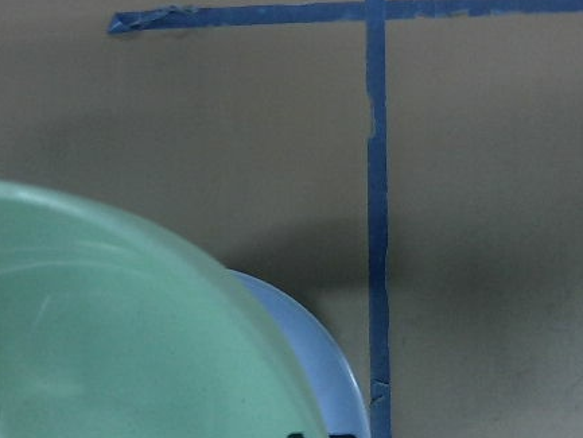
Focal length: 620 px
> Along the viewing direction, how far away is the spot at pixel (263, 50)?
Roughly 32.8 centimetres from the viewpoint.
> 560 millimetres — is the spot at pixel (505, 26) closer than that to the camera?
Yes.
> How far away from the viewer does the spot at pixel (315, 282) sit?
Depth: 32.3 centimetres.
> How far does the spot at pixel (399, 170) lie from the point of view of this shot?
About 32.3 centimetres.
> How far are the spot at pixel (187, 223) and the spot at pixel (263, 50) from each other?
Around 9.8 centimetres, point to point.
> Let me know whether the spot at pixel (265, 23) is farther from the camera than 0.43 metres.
No.
